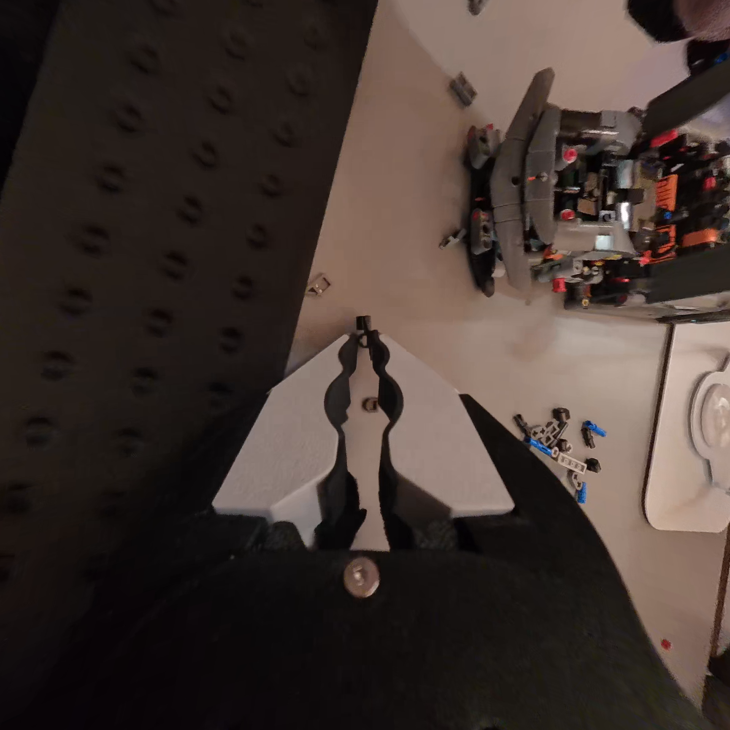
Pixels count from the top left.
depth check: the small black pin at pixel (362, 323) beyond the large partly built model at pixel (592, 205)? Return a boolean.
false

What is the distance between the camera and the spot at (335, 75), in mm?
The camera is 135 mm from the spot at (335, 75).

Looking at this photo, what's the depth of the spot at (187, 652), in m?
I'd say 0.041 m.

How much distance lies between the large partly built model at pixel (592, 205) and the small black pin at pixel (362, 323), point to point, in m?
Around 0.152 m, point to point.

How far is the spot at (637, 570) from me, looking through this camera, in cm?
Roughly 26.8 cm from the viewpoint.

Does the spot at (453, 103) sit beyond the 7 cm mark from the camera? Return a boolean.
true

